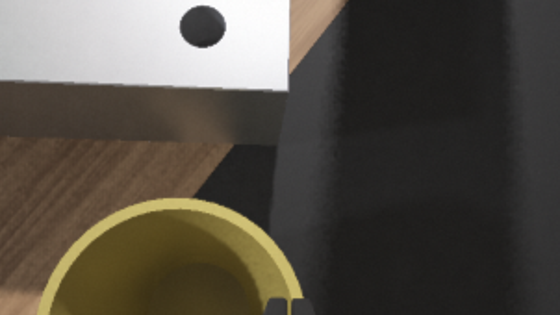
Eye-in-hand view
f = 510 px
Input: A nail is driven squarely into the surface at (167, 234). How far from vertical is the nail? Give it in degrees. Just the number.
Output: 80
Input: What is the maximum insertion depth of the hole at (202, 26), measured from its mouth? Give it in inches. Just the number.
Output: 1
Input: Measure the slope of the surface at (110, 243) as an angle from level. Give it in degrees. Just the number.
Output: 80
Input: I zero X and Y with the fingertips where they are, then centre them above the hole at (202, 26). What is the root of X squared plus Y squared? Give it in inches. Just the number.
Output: 3
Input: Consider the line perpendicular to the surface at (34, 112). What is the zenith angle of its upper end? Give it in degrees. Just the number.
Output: 90
